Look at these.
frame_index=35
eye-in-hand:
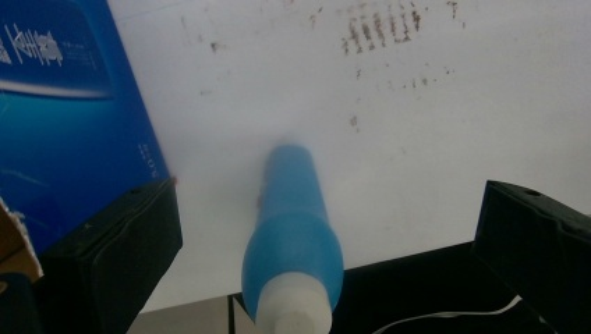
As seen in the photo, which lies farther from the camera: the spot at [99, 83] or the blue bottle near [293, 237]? The spot at [99, 83]
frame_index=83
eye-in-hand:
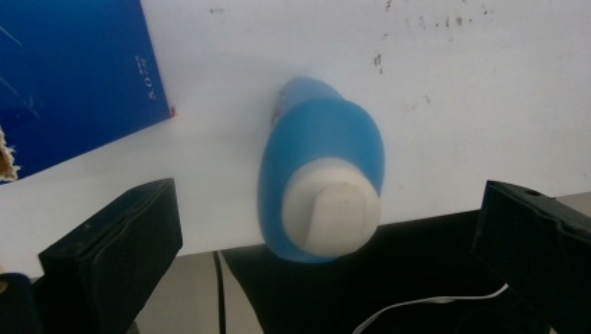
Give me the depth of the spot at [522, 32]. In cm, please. 26.1 cm
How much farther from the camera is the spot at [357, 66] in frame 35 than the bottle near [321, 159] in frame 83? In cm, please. 17.3 cm
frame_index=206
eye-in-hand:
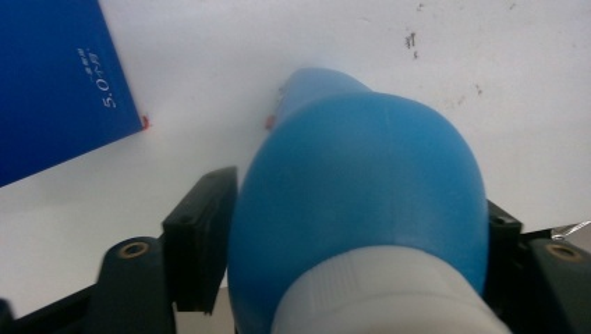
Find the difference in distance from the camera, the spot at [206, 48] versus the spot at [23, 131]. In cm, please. 7.5 cm
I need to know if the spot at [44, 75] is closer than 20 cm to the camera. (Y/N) Y
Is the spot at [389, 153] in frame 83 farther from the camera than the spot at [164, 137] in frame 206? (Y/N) Y
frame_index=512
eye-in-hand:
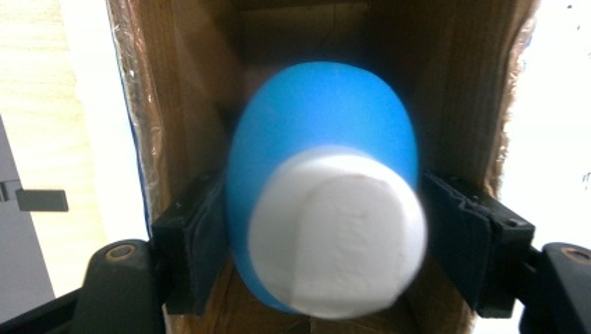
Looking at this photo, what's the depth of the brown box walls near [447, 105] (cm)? 10.2 cm
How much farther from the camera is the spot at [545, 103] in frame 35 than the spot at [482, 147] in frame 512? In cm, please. 20.8 cm
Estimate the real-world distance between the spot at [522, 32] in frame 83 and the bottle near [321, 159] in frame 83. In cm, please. 27.1 cm
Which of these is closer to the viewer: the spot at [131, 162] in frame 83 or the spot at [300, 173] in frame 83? The spot at [300, 173] in frame 83
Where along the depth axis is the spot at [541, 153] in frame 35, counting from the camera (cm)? 30.7 cm
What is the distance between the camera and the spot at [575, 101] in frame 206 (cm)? 20.9 cm
